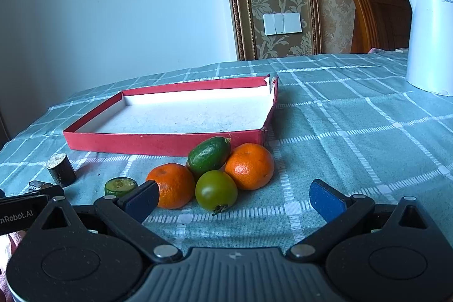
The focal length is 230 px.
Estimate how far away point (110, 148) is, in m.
0.296
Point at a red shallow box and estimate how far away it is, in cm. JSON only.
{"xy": [162, 143], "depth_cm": 26.9}
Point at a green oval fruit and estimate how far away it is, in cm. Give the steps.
Location: (209, 153)
Edge pixels: (188, 166), (231, 145)
Apparent span = sqrt((231 - 188)^2 + (166 - 145)^2) = 48 px
Real span: about 4.4 cm
Depth = focal length * real span / apparent span = 230 * 4.4 / 48 = 21.1 cm
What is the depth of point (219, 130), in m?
0.323
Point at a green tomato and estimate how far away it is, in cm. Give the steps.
Location: (215, 190)
Edge pixels: (197, 201), (234, 180)
Apparent span = sqrt((234 - 197)^2 + (201 - 180)^2) = 43 px
Real span: about 3.5 cm
Depth = focal length * real span / apparent span = 230 * 3.5 / 43 = 18.7 cm
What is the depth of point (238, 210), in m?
0.190
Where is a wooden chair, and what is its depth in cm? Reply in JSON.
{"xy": [377, 11], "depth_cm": 95.7}
